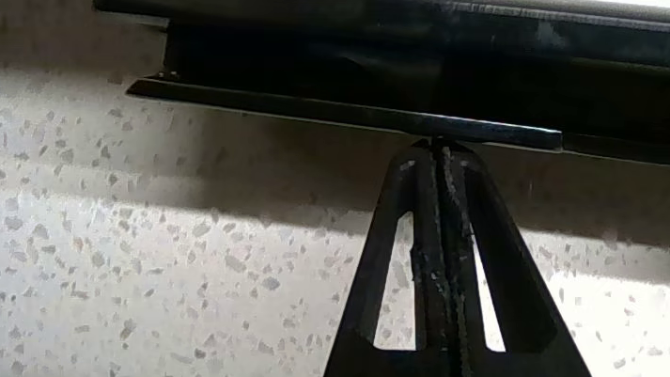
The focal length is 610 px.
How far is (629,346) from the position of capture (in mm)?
164

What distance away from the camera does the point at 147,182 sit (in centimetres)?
19.0

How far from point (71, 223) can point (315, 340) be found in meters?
0.084

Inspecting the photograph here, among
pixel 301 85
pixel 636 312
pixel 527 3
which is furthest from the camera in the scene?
pixel 636 312

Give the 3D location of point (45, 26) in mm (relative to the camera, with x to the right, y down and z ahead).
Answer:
(-88, -49, 193)

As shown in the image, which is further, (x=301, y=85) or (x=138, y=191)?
(x=138, y=191)

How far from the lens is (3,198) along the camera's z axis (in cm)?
20.0

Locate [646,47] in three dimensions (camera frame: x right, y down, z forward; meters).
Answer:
(0.050, -0.023, 0.095)

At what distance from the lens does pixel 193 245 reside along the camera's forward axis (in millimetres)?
188

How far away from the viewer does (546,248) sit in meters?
0.167

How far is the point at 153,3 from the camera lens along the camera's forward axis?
4.48 inches

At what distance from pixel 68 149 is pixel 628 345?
0.575ft

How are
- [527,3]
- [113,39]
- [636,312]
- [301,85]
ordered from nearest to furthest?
1. [527,3]
2. [301,85]
3. [636,312]
4. [113,39]

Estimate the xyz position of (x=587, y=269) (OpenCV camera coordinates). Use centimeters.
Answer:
(7.1, 2.3, 16.5)

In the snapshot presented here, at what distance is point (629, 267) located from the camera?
16.3 cm

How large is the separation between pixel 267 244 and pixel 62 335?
0.074 metres

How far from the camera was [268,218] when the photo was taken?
183 mm

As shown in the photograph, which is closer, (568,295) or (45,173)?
(568,295)

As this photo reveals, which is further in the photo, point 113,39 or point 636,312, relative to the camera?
point 113,39

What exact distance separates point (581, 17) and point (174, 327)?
148 mm

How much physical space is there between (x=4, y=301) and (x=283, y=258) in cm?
9.3

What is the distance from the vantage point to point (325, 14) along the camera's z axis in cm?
10.9

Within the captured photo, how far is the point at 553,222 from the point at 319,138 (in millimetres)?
70
